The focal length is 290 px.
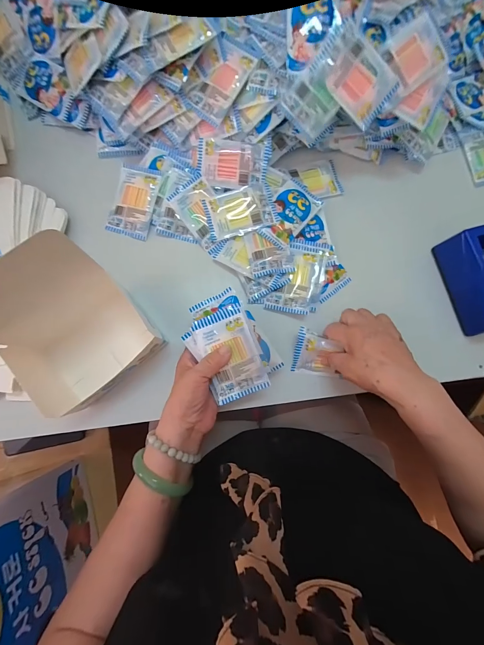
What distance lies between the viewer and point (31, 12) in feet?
1.379

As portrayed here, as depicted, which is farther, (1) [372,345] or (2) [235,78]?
(2) [235,78]

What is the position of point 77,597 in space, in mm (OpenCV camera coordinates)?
(-159, 265, 279)

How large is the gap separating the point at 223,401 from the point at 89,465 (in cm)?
44.5

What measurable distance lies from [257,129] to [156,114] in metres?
0.146

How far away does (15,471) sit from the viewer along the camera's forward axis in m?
0.611

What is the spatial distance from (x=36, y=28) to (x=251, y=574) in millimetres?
712

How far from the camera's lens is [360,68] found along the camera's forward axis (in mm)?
359

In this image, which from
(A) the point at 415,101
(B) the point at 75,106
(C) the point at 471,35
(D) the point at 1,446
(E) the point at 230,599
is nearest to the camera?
(E) the point at 230,599

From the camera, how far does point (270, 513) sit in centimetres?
24.7

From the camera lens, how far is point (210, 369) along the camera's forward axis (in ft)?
1.092

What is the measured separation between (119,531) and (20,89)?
63.3 centimetres

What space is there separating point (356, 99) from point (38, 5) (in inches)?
18.55

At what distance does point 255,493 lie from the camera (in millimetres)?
269

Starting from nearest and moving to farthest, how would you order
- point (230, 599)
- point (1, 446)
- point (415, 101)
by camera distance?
point (230, 599) < point (415, 101) < point (1, 446)

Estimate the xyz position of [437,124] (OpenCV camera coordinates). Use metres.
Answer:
(0.316, -0.320, 0.468)

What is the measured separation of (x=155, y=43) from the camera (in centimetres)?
37.1

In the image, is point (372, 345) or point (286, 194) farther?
point (286, 194)

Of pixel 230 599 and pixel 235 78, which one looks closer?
pixel 230 599

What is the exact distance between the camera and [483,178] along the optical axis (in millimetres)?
492

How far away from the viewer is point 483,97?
0.497m

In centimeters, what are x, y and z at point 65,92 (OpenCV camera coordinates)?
(-26.2, -34.1, 42.9)

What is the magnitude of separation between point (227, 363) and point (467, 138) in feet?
1.840
